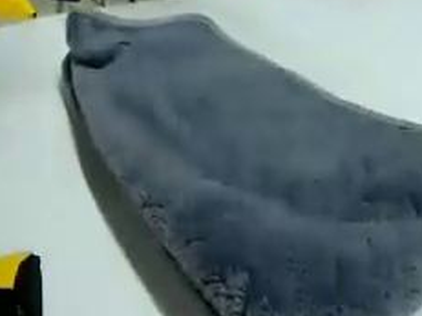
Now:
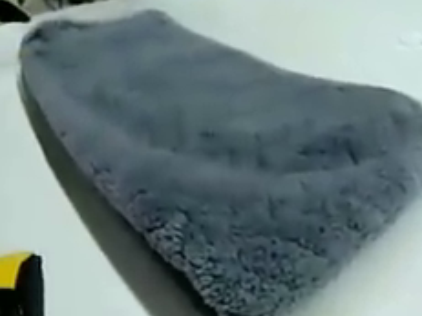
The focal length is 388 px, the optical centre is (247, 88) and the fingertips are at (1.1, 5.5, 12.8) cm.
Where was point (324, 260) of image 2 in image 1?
out of view
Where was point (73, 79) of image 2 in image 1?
[121, 92]
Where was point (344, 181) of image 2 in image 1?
[410, 240]
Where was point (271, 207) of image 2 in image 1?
[338, 269]
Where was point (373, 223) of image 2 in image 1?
out of view
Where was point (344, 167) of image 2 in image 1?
[407, 220]
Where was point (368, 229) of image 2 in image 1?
out of view
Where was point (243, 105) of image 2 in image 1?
[302, 140]
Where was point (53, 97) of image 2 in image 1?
[99, 111]
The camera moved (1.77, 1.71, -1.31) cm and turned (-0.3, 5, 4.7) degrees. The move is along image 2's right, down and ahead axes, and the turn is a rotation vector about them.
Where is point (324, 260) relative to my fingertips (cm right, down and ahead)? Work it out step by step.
Same point in image 1: out of view, so can't triangulate
Estimated depth ≈ 12.9 cm
Right of the camera ≈ 2.8 cm
Down from the camera ≈ 6.3 cm
Offset = (right, down, depth) − fingertips = (2.8, 6.3, 12.9) − (1.1, 5.5, 12.8) = (1.7, 0.8, 0.1) cm
Between the fingers? yes
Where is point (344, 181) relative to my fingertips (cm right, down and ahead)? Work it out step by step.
Same point in image 1: (410, 240)
Lens distortion: too large to triangulate
Estimated depth ≈ 16.0 cm
Right of the camera ≈ 4.2 cm
Down from the camera ≈ 4.0 cm
Offset = (right, down, depth) − fingertips = (4.2, 4.0, 16.0) − (1.1, 5.5, 12.8) = (3.1, -1.5, 3.2) cm
Between the fingers? no
